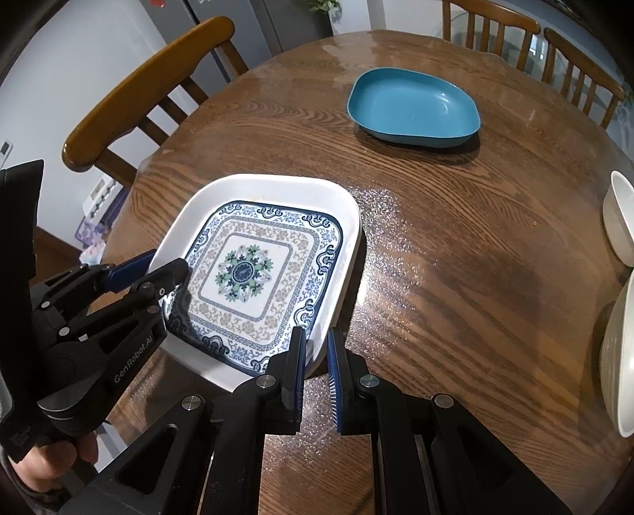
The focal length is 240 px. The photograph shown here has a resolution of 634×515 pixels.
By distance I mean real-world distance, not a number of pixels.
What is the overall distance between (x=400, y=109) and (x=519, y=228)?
0.550 ft

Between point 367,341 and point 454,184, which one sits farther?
point 454,184

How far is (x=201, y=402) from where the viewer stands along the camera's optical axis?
0.064 m

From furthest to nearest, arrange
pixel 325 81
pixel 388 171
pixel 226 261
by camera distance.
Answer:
pixel 325 81
pixel 388 171
pixel 226 261

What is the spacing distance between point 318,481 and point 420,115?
331mm

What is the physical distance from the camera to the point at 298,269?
0.494ft

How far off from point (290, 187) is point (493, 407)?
0.210 m

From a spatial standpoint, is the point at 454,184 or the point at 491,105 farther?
the point at 491,105

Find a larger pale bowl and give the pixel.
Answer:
[618,357]

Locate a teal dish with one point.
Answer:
[414,107]

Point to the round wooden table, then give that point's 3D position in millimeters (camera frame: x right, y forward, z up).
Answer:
(476, 277), at (112, 143, -5)

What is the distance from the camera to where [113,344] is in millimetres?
84

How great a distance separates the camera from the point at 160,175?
26.1cm

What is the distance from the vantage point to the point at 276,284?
0.490 ft

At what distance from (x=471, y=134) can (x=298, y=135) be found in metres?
0.167

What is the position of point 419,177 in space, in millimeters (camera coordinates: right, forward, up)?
(86, 177, 77)

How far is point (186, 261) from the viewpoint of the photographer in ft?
0.541

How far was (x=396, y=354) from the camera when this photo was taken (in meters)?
0.140

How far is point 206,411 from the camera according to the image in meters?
0.063

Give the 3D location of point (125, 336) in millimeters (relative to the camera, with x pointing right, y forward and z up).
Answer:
(-93, 91, -32)
